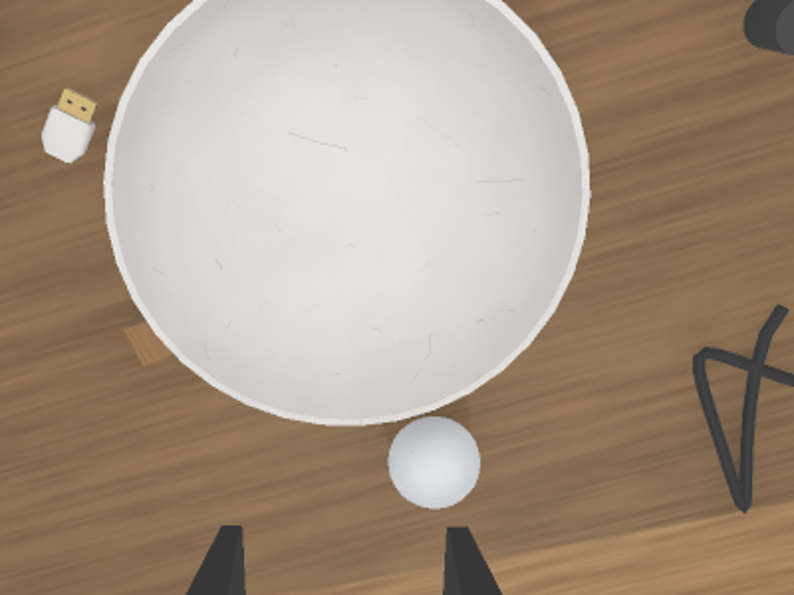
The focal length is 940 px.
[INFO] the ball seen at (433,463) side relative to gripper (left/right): Right
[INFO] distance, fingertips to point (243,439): 34 centimeters
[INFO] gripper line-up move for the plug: Left by 11 centimeters, then up by 1 centimeter
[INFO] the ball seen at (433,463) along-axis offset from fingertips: 27 centimeters
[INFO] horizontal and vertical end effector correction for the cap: Right by 17 centimeters, then up by 5 centimeters
